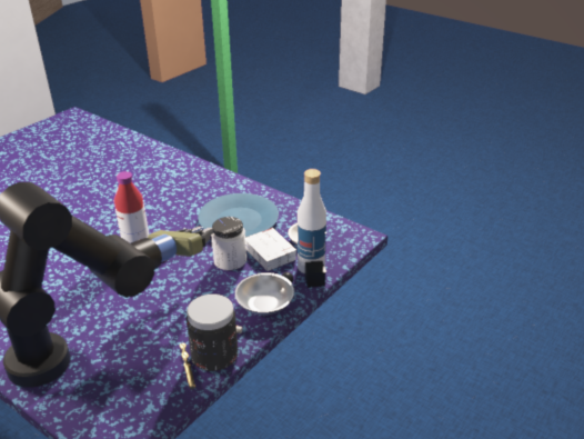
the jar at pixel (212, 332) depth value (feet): 3.6
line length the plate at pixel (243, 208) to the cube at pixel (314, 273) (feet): 1.1
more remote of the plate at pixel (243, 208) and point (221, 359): plate at pixel (243, 208)
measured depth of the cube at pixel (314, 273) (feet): 4.4
